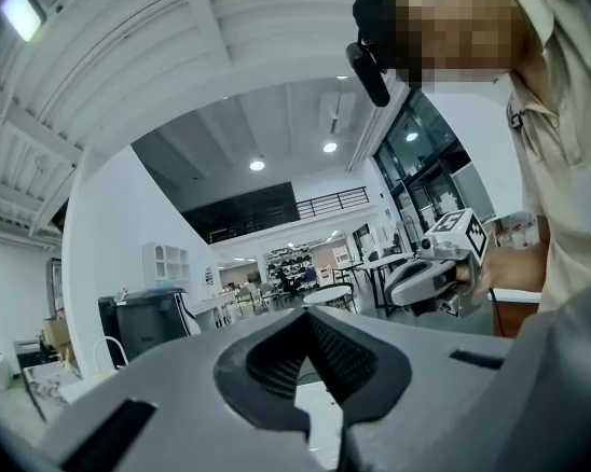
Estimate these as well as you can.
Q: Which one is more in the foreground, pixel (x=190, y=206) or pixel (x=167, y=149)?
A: Pixel (x=167, y=149)
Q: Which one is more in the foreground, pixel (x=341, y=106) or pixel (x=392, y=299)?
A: Pixel (x=392, y=299)
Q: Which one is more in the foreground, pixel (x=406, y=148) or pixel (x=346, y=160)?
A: Pixel (x=406, y=148)
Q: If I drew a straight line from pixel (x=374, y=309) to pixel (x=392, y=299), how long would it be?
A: 2.72 m
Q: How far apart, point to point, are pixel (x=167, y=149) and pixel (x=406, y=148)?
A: 8.35 m
